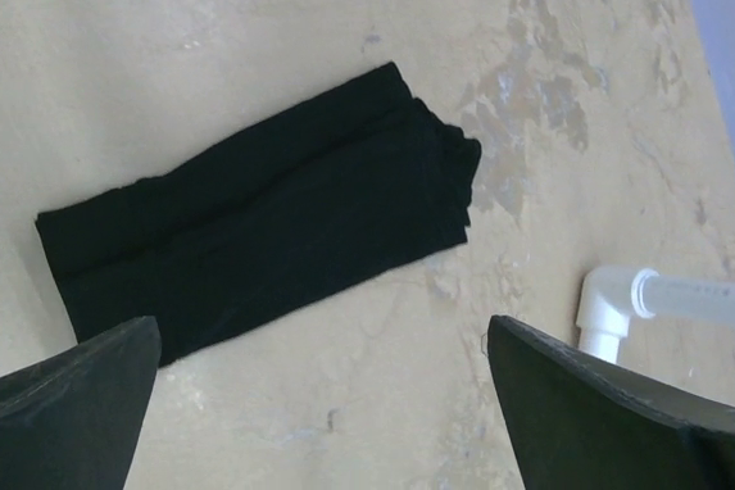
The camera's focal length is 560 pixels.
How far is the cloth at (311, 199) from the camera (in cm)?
31.0
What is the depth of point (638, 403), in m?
0.082
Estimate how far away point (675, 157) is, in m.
0.471
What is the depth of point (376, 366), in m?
0.335
